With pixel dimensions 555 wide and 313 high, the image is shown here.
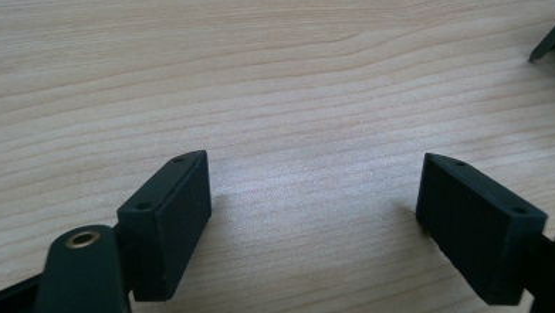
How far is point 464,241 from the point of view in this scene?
71 millimetres

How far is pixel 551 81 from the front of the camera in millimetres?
135

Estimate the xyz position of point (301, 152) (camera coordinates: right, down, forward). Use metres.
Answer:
(0.010, -0.002, 0.120)

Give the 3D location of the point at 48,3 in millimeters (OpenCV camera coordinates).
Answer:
(-119, -80, 162)

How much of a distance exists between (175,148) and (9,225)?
0.198ft

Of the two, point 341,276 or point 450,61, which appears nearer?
point 341,276

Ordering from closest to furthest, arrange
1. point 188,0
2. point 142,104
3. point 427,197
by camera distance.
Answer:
point 427,197 < point 142,104 < point 188,0

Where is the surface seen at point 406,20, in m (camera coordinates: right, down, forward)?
(0.066, -0.070, 0.154)

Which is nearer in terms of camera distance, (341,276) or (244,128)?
(341,276)

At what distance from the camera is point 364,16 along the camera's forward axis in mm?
156

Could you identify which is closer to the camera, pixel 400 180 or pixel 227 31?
pixel 400 180

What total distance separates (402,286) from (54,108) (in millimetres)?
150

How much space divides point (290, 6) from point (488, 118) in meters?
0.109

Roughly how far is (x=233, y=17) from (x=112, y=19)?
0.199 ft

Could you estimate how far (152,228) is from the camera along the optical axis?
0.064 meters

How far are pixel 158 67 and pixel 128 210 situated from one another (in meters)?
0.095

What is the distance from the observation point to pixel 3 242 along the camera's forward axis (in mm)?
105

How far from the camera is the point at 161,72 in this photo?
0.139 m

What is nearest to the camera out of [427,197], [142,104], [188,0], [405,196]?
[427,197]

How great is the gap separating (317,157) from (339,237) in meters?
0.031

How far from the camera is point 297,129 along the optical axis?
12.5cm

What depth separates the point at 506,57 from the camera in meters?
0.142

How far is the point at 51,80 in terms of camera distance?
0.137 m
